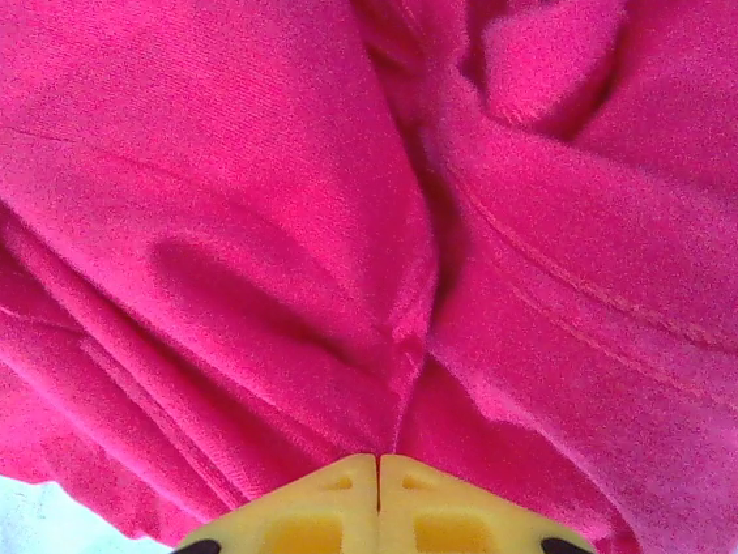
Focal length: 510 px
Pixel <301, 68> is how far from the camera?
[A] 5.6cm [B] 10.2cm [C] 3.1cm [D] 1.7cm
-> B
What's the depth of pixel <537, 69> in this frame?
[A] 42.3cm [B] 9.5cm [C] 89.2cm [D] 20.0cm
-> B
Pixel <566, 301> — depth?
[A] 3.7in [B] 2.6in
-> A
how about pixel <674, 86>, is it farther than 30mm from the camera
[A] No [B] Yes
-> B
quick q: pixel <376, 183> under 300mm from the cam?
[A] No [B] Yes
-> B
